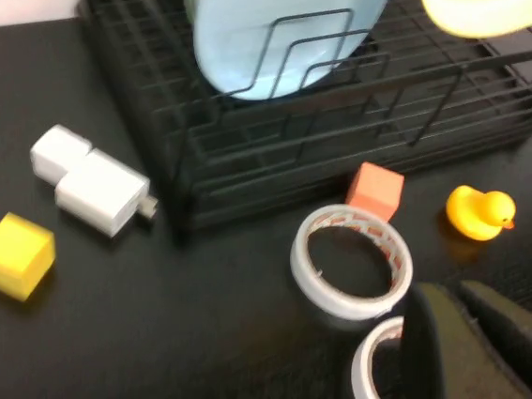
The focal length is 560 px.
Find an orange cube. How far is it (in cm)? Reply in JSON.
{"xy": [374, 192], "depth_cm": 47.7}
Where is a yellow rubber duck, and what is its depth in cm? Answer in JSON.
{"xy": [477, 213], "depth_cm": 49.6}
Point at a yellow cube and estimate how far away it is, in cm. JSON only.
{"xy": [13, 258], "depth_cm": 38.5}
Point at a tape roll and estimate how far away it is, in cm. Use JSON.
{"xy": [349, 307], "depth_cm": 42.7}
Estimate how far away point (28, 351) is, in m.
0.380
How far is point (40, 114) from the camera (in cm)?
51.5
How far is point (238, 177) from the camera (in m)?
0.491
